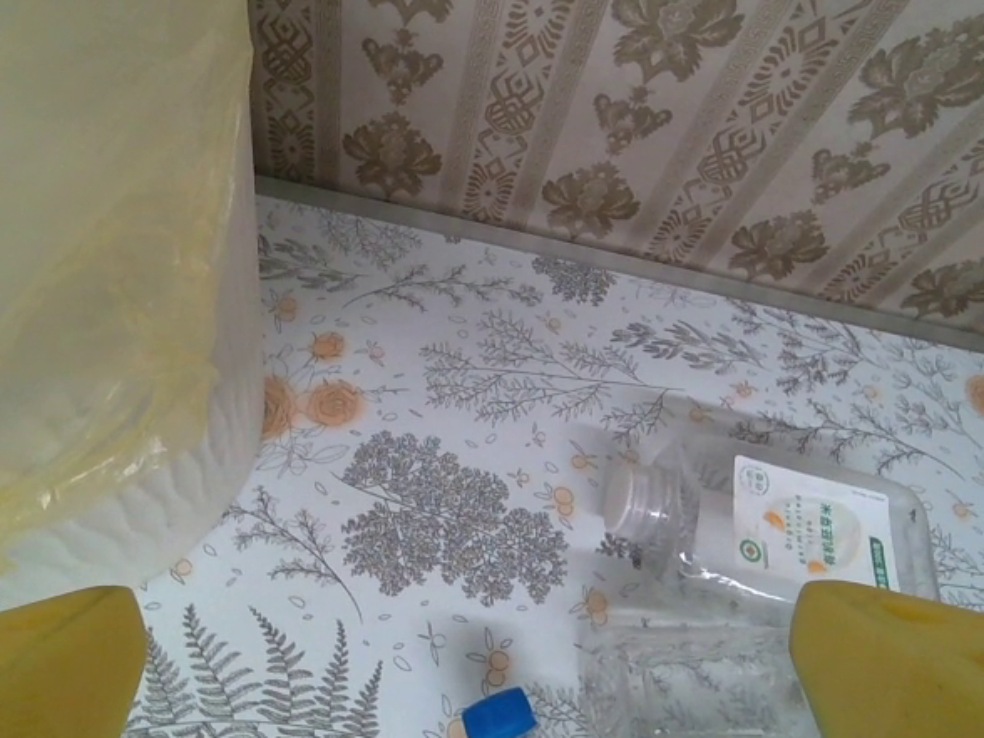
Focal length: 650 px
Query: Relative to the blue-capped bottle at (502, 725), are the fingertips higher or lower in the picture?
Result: higher
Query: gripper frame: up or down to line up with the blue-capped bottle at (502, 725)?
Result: down
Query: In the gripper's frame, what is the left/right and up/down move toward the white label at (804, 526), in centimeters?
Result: right: 17.6 cm, then down: 14.1 cm
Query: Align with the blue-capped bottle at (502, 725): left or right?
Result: right
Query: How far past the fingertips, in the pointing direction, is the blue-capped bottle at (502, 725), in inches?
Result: approx. 4.4 in
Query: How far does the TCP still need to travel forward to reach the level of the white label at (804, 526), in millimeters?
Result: approx. 195 mm
